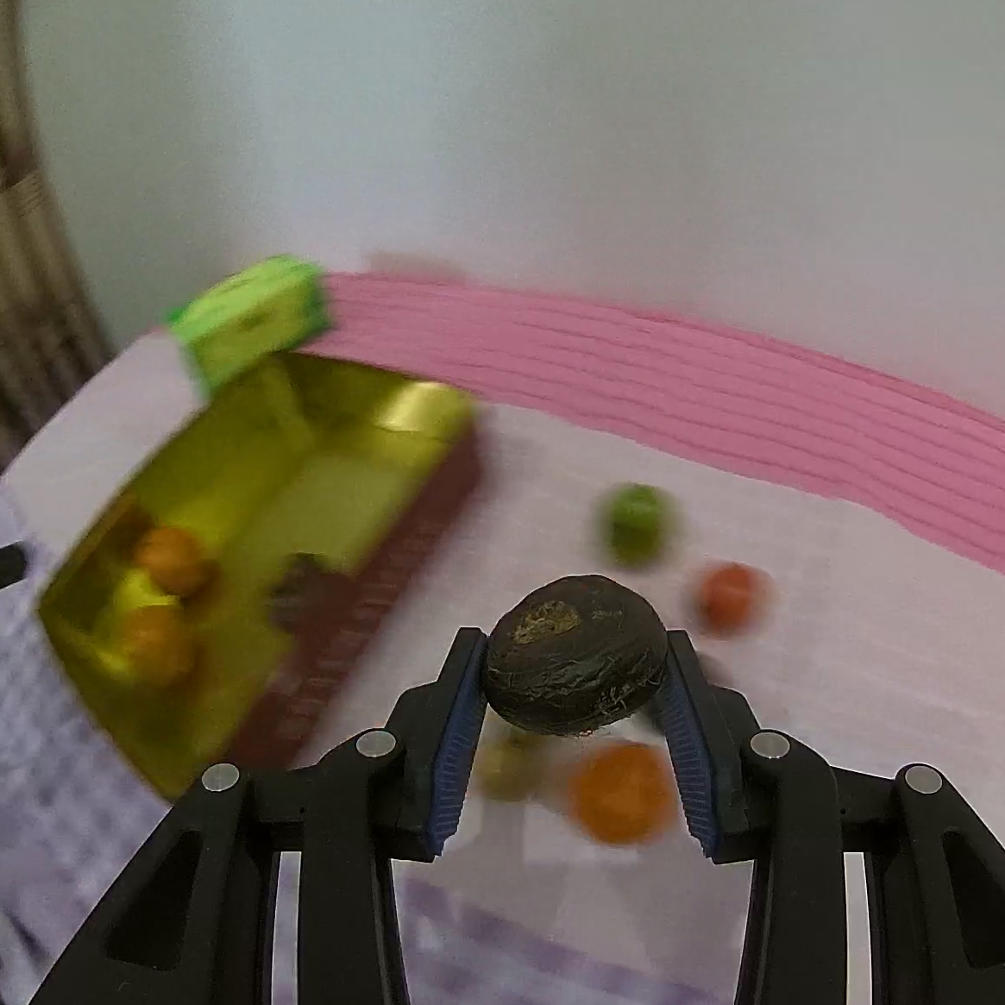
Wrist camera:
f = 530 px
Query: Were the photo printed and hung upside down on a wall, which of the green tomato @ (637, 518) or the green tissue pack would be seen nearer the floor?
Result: the green tissue pack
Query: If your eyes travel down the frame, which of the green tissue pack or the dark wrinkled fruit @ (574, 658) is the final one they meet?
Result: the dark wrinkled fruit
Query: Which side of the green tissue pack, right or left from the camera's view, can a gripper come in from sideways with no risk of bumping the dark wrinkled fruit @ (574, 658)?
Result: left
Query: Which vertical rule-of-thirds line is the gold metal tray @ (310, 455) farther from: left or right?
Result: right
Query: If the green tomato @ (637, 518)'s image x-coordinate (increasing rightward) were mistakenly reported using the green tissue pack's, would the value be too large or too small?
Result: too small
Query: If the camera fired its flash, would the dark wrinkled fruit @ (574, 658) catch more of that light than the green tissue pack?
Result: yes
